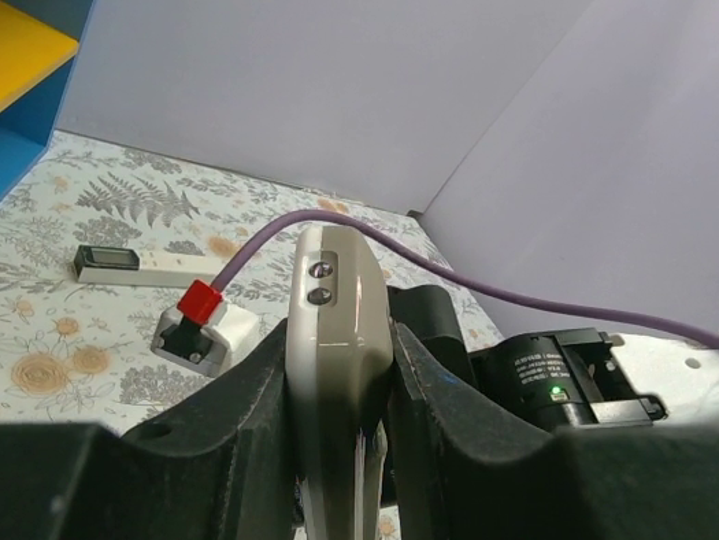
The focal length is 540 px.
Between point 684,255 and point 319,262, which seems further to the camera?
point 684,255

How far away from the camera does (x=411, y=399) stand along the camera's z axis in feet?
0.297

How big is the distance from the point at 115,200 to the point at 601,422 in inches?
22.07

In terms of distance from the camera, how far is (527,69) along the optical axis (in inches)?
38.99

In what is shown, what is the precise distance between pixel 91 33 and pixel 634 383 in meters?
0.660

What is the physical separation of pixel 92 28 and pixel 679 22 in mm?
837

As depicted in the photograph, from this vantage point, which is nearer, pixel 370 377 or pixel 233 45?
pixel 370 377

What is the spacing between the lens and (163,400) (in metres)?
0.457

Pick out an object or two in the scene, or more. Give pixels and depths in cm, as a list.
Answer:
- white remote control (332, 346): 10.1 cm

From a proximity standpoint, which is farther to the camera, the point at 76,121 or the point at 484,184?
the point at 484,184

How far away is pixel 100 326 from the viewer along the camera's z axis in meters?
0.474

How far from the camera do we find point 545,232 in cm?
95.5

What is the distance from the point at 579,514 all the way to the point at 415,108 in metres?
0.959

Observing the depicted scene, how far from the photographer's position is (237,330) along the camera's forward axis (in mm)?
282

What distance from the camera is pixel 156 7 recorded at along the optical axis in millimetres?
629

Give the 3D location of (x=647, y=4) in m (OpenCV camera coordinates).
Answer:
(0.464, -0.428, 0.863)

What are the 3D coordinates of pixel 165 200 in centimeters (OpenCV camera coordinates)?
(-24.5, -8.7, 67.0)

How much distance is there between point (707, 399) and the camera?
0.252m
